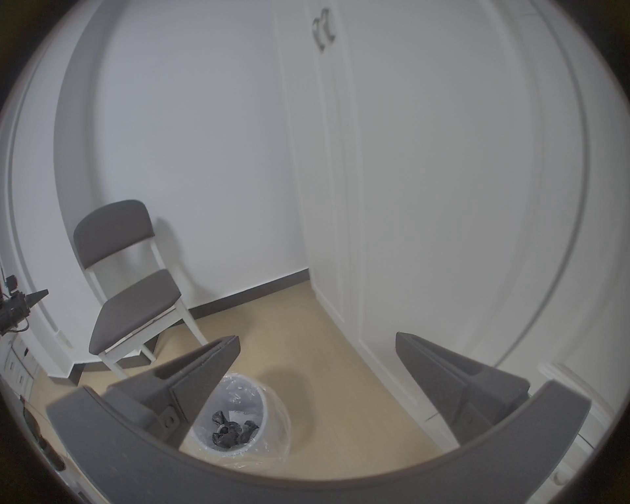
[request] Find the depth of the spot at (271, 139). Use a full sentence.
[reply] The range from the camera to the spot at (271, 139) is 0.767 m.
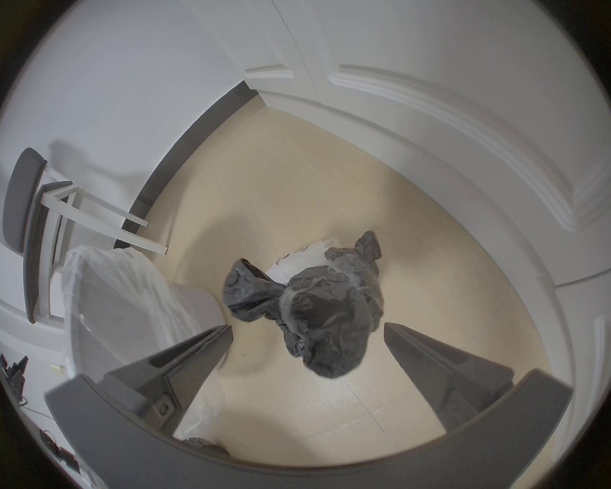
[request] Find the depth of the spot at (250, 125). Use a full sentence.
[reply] The range from the camera to the spot at (250, 125) is 0.467 m.
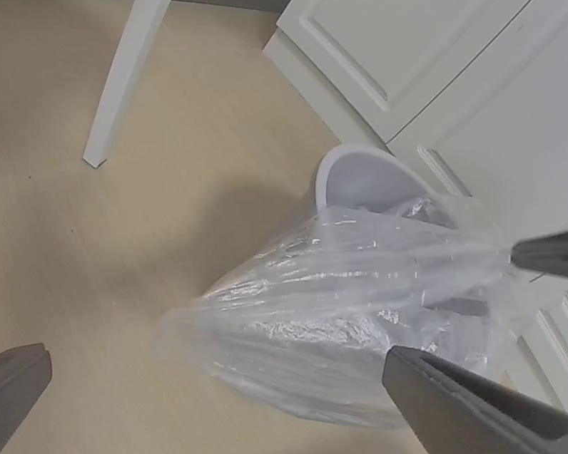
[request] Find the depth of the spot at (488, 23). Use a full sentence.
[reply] The range from the camera to the spot at (488, 23) is 0.573 m.
